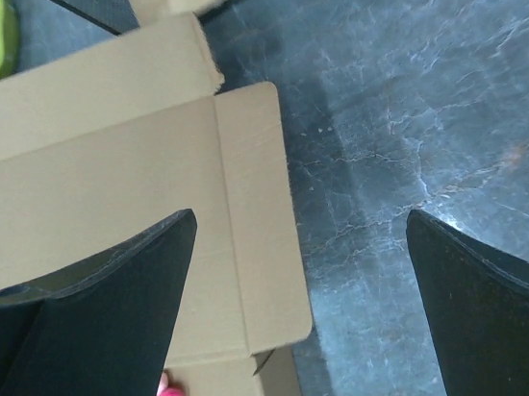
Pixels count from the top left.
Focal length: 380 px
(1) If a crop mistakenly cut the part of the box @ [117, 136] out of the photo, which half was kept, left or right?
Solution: right
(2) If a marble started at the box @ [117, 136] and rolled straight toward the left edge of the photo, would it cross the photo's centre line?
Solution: no
